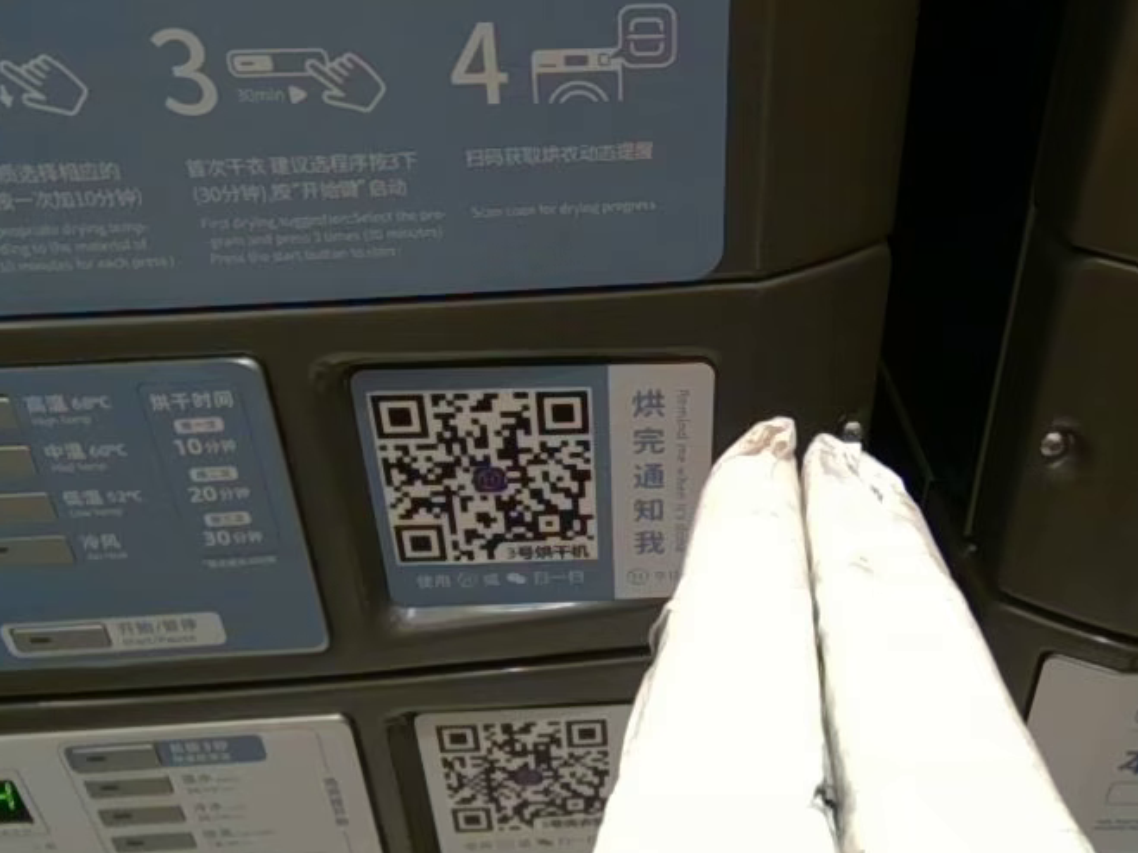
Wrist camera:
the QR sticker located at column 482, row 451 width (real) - 6.1cm
